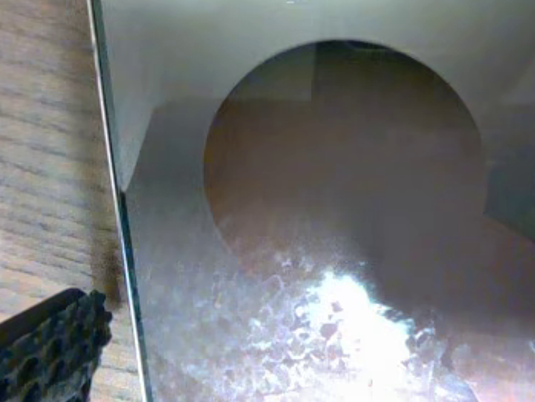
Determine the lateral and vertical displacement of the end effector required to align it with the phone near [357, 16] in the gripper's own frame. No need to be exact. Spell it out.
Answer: zero centimetres right / six centimetres up
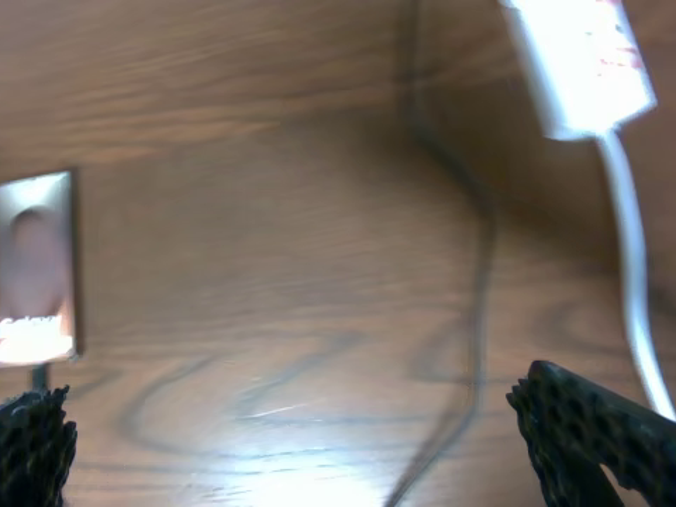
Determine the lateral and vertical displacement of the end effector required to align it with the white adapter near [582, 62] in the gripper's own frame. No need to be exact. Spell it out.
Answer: twenty-two centimetres right / six centimetres up
